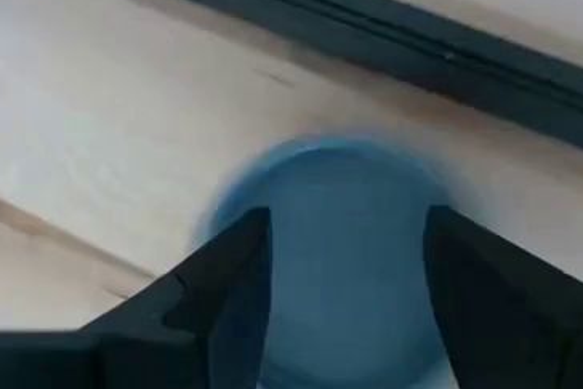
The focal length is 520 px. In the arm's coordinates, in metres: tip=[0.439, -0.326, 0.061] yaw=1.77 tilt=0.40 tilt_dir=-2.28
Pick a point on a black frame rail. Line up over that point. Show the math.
Black frame rail: at (425, 28)
Where the gripper would land: (357, 219)
Error right in the image ≈ 0.014 m
Error up in the image ≈ 0.049 m
Image right, in the arm's axes = (cos(yaw), sin(yaw)) = (cos(1.77), sin(1.77)) = (-0.198, 0.980)
Image up, in the arm's axes = (-sin(yaw), cos(yaw)) = (-0.980, -0.198)
Move = error right × image right + error up × image up = 0.014 × (-0.198, 0.980) + 0.049 × (-0.980, -0.198) = (-0.051, 0.004) m
Goal = tip + move = (0.439, -0.326) + (-0.051, 0.004) = (0.388, -0.322) m
Distance to move = √((-0.051)² + 0.004²) = 0.051 m
Lined up before the move (within 0.02 m)? 0.051 ≥ 0.02, so no
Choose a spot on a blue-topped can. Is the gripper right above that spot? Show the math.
Blue-topped can: at (333, 269)
Where the gripper would land: (357, 219)
Error right in the image ≈ -0.006 m
Error up in the image ≈ -0.013 m
Image right, in the arm's axes = (cos(yaw), sin(yaw)) = (cos(1.77), sin(1.77)) = (-0.198, 0.980)
Image up, in the arm's axes = (-sin(yaw), cos(yaw)) = (-0.980, -0.198)
Move = error right × image right + error up × image up = -0.006 × (-0.198, 0.980) + (-0.013) × (-0.980, -0.198) = (0.014, -0.003) m
Goal = tip + move = (0.439, -0.326) + (0.014, -0.003) = (0.453, -0.329) m
Distance to move = √(0.014² + (-0.003)²) = 0.014 m
Lined up (within 0.02 m)? 0.014 < 0.02, so yes
